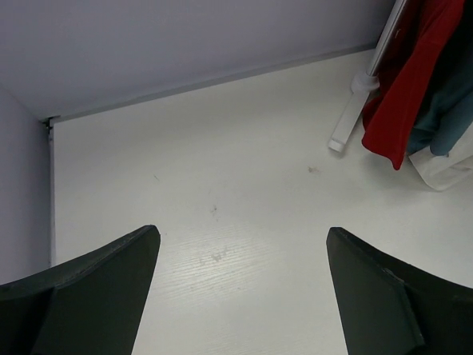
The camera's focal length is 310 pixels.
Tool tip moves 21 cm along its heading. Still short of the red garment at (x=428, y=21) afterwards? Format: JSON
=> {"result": true}
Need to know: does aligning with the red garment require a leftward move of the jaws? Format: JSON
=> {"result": false}
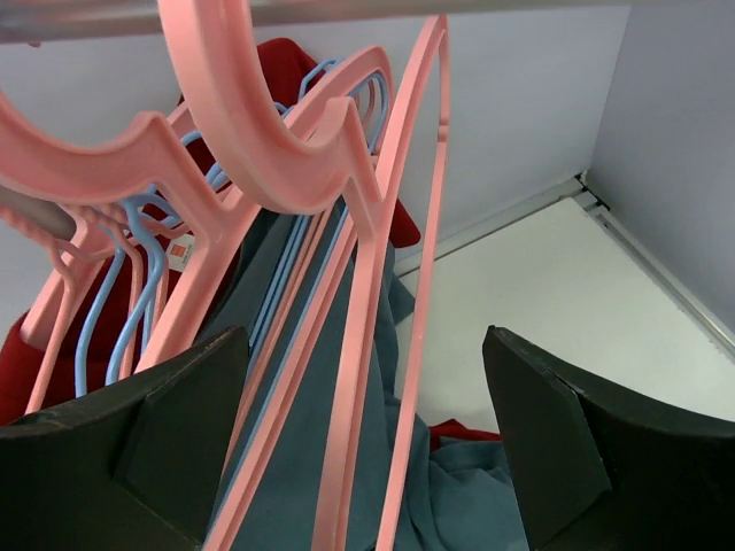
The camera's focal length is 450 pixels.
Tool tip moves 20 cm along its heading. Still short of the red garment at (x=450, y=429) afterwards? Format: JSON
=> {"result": false}
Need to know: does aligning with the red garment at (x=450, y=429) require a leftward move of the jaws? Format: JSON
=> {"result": false}
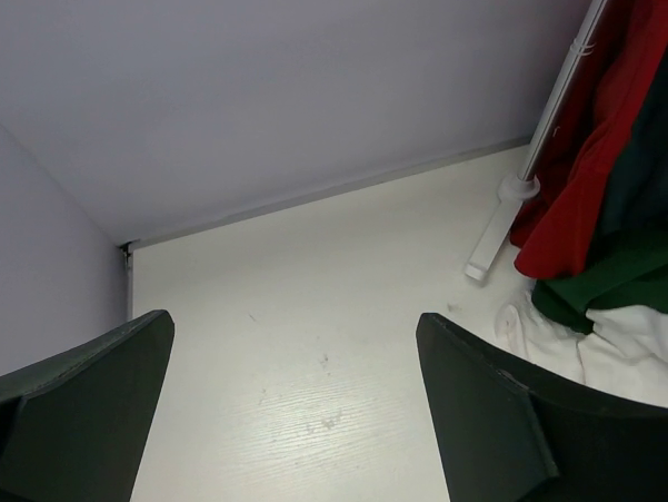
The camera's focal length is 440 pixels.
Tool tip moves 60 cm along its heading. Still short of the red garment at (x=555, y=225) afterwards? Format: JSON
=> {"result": false}
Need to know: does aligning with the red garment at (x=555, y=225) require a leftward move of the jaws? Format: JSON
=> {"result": false}
